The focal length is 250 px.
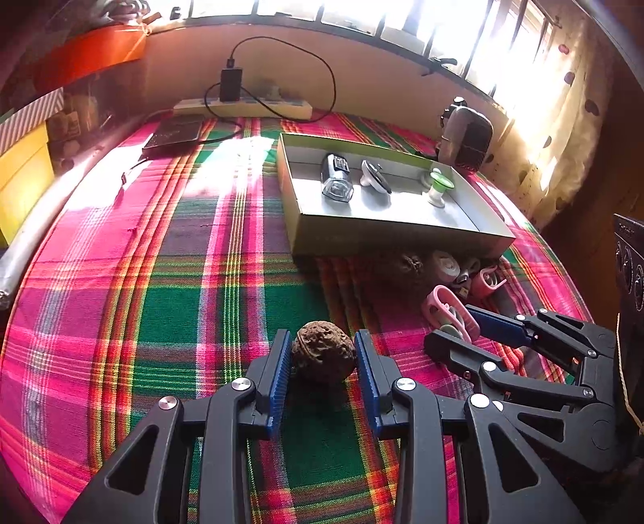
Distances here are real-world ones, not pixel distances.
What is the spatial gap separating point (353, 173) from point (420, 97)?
45.6cm

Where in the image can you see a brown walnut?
(323, 355)

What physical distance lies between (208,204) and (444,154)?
40.0 centimetres

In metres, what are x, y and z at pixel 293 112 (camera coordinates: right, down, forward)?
(-0.051, -0.289, 0.375)

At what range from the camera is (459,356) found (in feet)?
0.384

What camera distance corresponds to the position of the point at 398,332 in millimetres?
148

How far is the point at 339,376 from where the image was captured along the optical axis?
0.108 meters

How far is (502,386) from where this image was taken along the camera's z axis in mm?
82

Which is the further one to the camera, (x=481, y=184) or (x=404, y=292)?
(x=481, y=184)

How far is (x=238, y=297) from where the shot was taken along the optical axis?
14.0 centimetres

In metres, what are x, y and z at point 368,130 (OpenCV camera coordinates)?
(0.096, -0.291, 0.439)

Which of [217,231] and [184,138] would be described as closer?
[217,231]

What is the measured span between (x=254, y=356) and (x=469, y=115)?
0.467 m

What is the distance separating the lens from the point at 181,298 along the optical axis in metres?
0.130

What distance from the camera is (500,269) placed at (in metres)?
0.226

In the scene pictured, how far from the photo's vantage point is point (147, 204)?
0.173 metres

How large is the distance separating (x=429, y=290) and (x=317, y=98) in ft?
1.672

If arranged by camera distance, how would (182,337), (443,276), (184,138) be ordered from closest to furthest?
(182,337), (443,276), (184,138)
